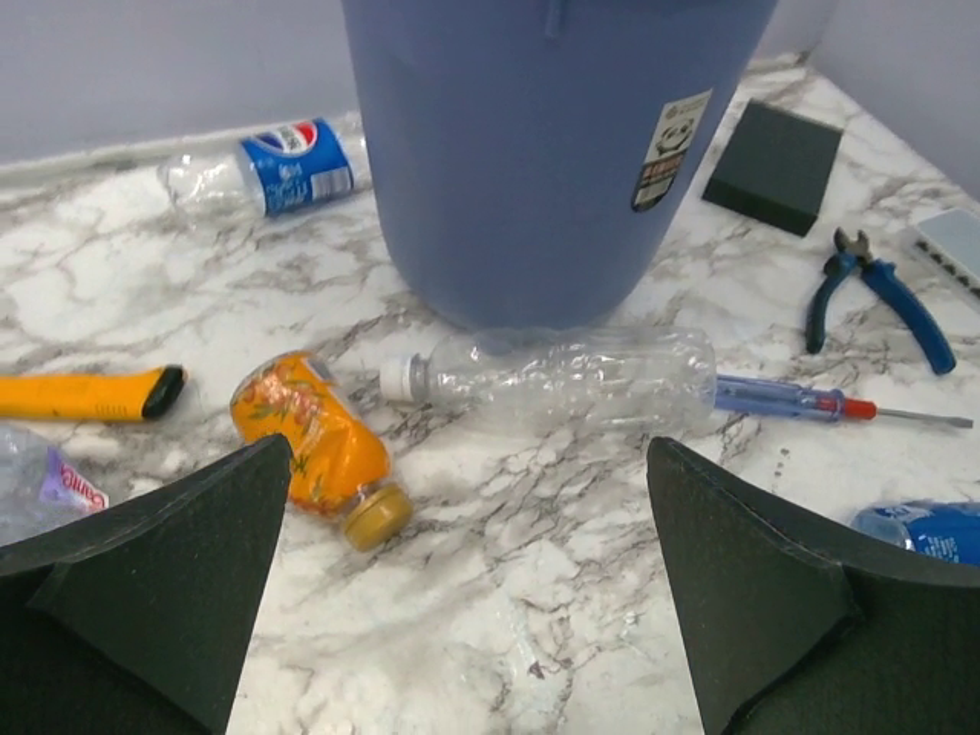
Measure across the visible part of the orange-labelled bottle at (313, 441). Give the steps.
Actual size ~ 12.1 cm
Edges: (259, 368), (386, 540)
Size in the image = sqrt((386 - 259)**2 + (540 - 368)**2) = 214 px
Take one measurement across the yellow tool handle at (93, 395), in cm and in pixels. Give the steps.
Actual size ~ 2.9 cm
Edges: (92, 376), (95, 420)
Size in the image = sqrt((95 - 92)**2 + (420 - 376)**2) = 44 px
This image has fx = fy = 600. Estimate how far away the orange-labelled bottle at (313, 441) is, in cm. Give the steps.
Distance = focal length * actual size / size in the image = 600 * 12.1 / 214 = 33.9 cm
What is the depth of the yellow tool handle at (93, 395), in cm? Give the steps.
Distance = focal length * actual size / size in the image = 600 * 2.9 / 44 = 39.5 cm
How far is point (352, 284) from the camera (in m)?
0.467
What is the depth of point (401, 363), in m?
0.390
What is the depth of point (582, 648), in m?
0.329
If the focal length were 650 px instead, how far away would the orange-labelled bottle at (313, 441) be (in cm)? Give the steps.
Distance = focal length * actual size / size in the image = 650 * 12.1 / 214 = 36.8 cm
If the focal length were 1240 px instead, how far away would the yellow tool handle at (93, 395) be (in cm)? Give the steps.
Distance = focal length * actual size / size in the image = 1240 * 2.9 / 44 = 81.7 cm
